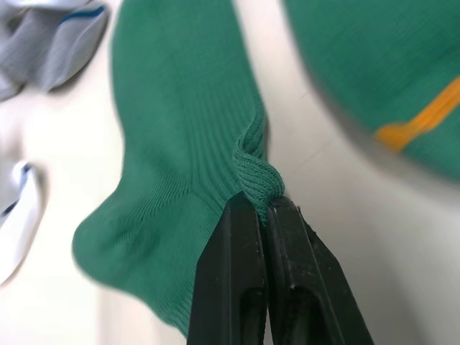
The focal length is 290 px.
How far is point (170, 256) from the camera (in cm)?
10.8
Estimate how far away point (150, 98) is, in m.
0.14
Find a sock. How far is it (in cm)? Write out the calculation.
Position in the image: (53, 43)
Endpoints: (24, 18), (87, 62)
Span in the image = √((87 − 24)² + (62 − 18)²) = 77 px
True span ≈ 5.7 cm
Depth = focal length × true span ÷ span in the image = 290 × 5.7 ÷ 77 = 21.5 cm
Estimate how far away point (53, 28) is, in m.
0.21
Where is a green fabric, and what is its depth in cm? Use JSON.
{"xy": [190, 109], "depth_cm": 12.9}
